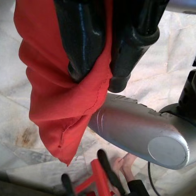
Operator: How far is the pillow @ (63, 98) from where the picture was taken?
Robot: Somewhere near 9.0 cm.
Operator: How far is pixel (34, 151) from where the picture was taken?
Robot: Somewhere near 101.9 cm.
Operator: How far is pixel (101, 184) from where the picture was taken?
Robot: Somewhere near 112.6 cm.
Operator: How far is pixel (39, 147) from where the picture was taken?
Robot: Somewhere near 101.8 cm.
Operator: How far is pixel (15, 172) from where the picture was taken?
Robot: Somewhere near 106.2 cm.
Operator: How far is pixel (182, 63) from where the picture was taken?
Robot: Somewhere near 102.9 cm.
